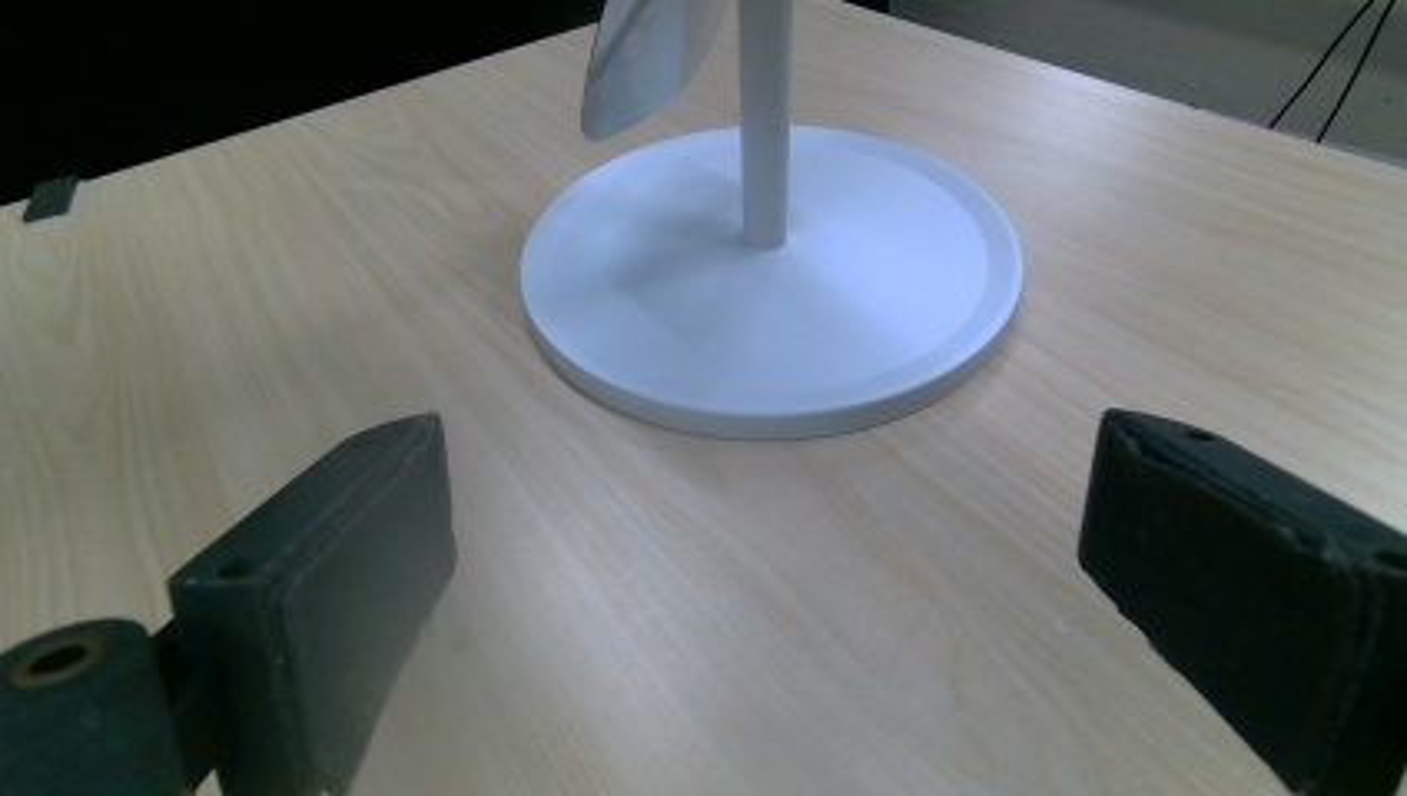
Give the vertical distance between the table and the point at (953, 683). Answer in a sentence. The point at (953, 683) is 0.000 m above the table.
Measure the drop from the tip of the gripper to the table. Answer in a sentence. The tool tip's height over the table is 0.099 m.
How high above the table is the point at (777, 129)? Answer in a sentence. The point at (777, 129) is 0.063 m above the table.
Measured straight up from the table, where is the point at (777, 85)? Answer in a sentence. The point at (777, 85) is 0.079 m above the table.
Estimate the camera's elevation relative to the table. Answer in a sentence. The lens's height over the table is 0.184 m.
